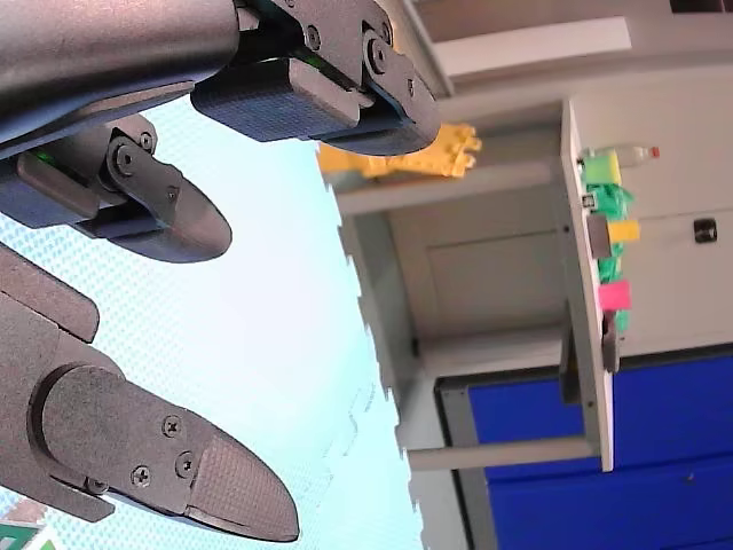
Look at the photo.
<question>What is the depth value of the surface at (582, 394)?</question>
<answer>about 203.2 cm</answer>
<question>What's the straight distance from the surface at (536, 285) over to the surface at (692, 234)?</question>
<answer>about 71.4 cm</answer>
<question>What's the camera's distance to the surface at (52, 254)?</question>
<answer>about 28.9 cm</answer>
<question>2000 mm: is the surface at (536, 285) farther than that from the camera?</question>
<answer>yes</answer>
